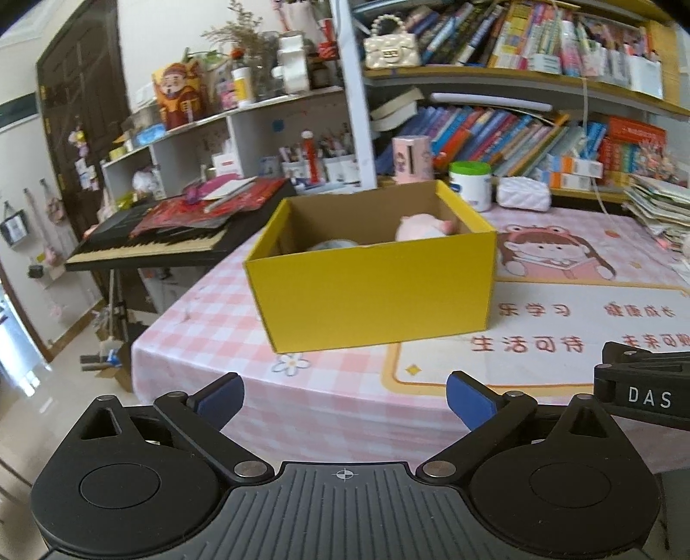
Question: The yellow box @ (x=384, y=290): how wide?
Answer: 23.8 cm, roughly.

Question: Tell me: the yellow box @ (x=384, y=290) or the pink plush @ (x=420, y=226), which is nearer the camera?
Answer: the yellow box

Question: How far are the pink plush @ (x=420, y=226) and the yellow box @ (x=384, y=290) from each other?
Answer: Around 12.3 cm, point to point.

